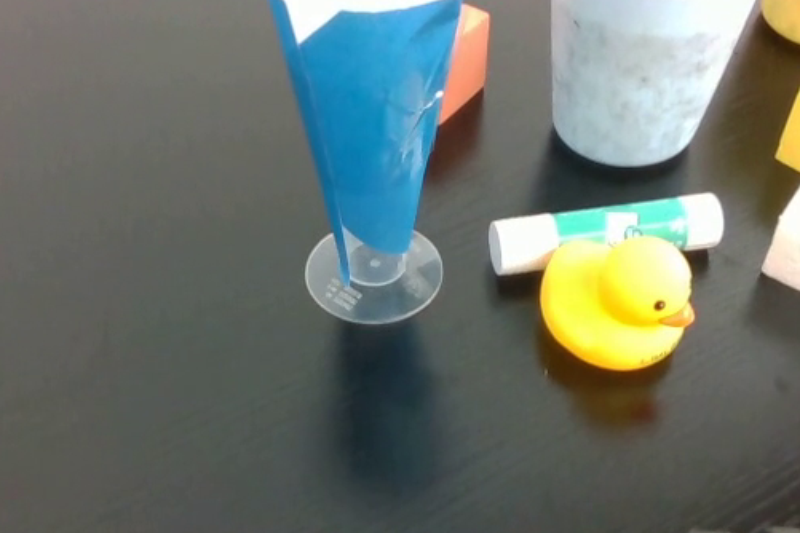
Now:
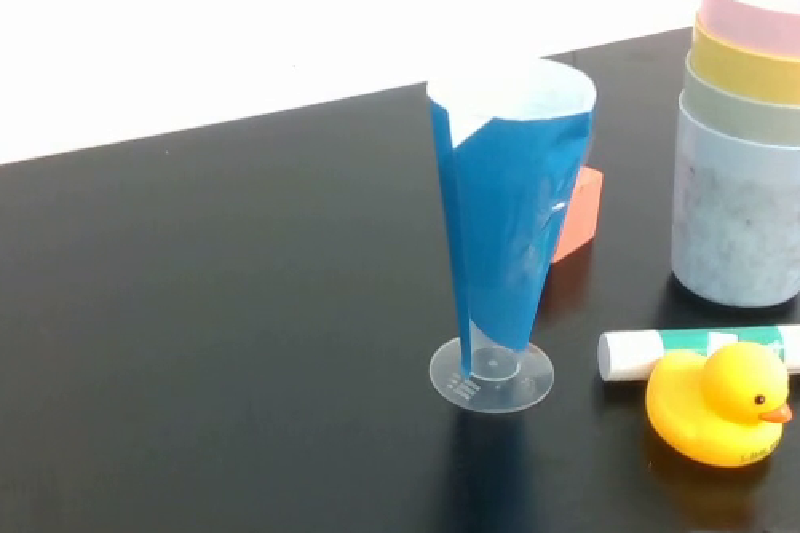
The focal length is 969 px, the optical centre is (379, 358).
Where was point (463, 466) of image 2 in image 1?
[349, 395]
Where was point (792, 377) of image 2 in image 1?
[694, 249]
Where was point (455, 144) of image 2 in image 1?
[300, 39]
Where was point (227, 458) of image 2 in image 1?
[85, 411]
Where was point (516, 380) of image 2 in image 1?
[401, 282]
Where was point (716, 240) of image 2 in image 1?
[611, 99]
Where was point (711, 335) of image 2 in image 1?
[608, 217]
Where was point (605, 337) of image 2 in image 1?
[496, 226]
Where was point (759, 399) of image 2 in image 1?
[658, 305]
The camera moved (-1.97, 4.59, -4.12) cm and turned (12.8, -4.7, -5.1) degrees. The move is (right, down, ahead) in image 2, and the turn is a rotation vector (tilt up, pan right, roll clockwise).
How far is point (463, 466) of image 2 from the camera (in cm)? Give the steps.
Match in image 1: (349, 395)
Lens distortion: small
Corrected for the turn = (349, 395) rotated by (-12.8, 4.7, 5.1) degrees = (416, 618)
Disparity in y = 618 - 466 = 152 px
Pixels from centre = 618 - 358 = 260 px
Depth = (focal length * move down - pixels from centre * move ahead) / disparity = (969 * 4.59 - 260 * (-4.12)) / 152 = (4447.71 - (-1071.2)) / 152 = 5518.91 / 152 = 36.3 cm
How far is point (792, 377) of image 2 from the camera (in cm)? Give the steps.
Match in image 1: (694, 249)
Lens distortion: small
Corrected for the turn = (694, 249) rotated by (-12.8, 4.7, 5.1) degrees = (785, 499)
Disparity in y = 499 - 377 = 122 px
Pixels from centre = 499 - 358 = 141 px
Depth = (focal length * move down - pixels from centre * move ahead) / disparity = (969 * 4.59 - 141 * (-4.12)) / 122 = (4447.71 - (-580.92)) / 122 = 5028.63 / 122 = 41.2 cm
